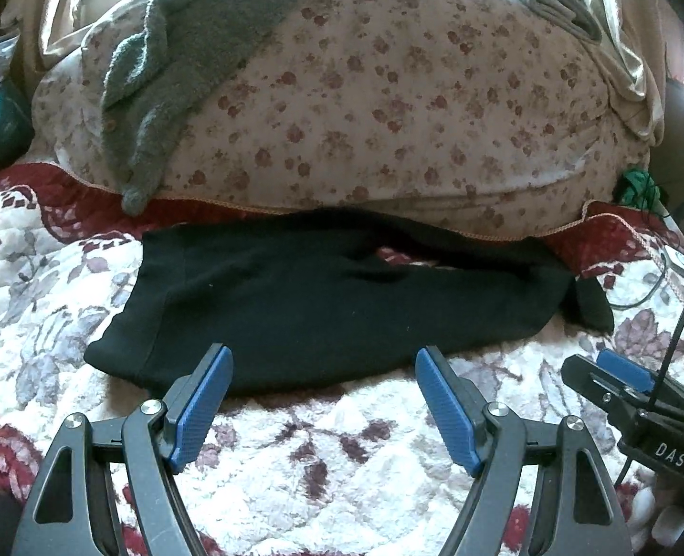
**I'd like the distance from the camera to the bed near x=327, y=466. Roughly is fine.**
165 mm

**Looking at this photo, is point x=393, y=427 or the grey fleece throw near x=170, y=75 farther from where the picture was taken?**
The grey fleece throw near x=170, y=75

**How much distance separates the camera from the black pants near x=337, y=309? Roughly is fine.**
257 mm

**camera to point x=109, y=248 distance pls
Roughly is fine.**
324 mm

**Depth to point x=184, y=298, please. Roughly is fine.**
225 mm

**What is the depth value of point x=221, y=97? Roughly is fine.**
390 mm

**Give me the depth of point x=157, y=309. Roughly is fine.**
210 mm

